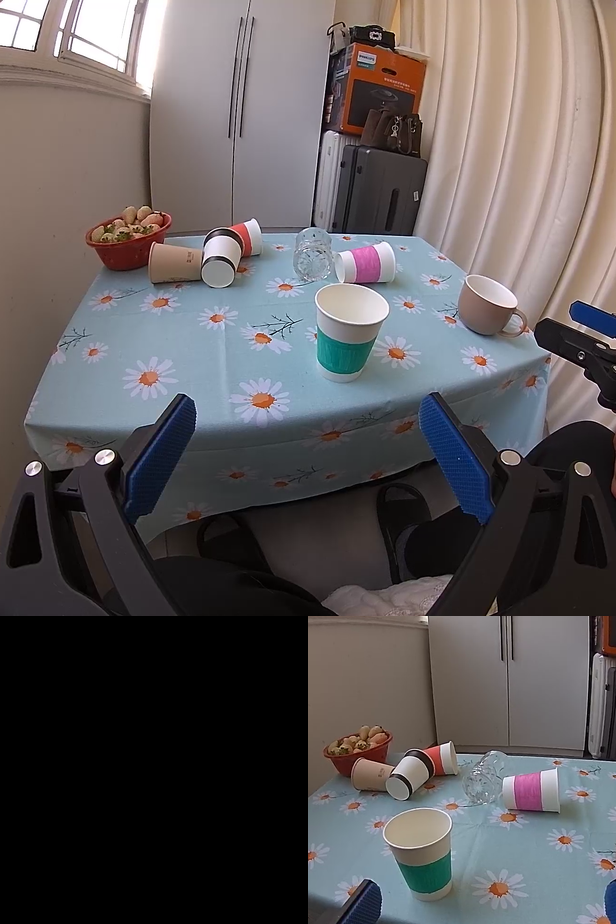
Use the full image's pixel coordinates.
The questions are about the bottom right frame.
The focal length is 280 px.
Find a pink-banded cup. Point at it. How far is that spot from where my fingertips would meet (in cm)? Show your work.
Where the fingertips would meet: pixel (493, 883), depth ≈ 12.9 cm
Pink-banded cup: pixel (533, 791), depth ≈ 43.7 cm
Forward = object depth − fingertip depth = 43.7 − 12.9 = 30.8 cm
Right of the fingertips ≈ 6.6 cm
Down from the fingertips ≈ -6.0 cm
Total distance = √(forward² + right² + down²) = √(30.8² + 6.6² + (-6.0)²) = 32.1 cm
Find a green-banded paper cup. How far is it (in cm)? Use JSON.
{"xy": [422, 851], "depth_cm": 26.5}
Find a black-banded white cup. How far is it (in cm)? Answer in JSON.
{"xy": [410, 776], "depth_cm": 50.9}
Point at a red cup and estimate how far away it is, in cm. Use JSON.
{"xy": [445, 758], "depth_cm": 57.0}
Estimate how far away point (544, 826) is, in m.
0.436
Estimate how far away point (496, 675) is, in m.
1.618
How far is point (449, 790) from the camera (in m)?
0.553
